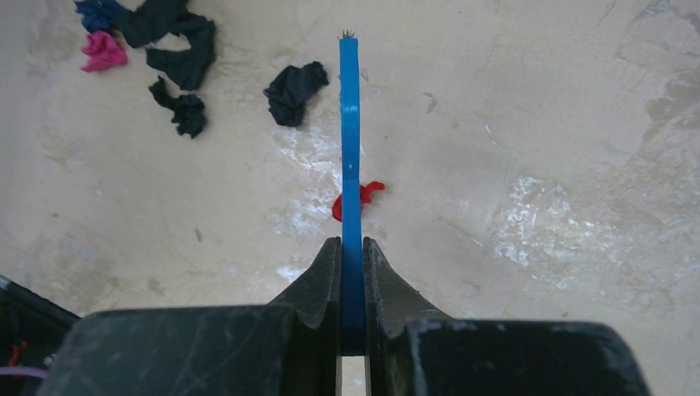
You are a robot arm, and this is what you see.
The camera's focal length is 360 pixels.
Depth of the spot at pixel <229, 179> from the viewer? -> approximately 14.7 in
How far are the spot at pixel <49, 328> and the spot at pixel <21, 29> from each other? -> approximately 15.2 in
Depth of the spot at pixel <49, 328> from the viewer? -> approximately 16.1 in
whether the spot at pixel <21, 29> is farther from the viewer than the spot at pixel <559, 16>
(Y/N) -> Y
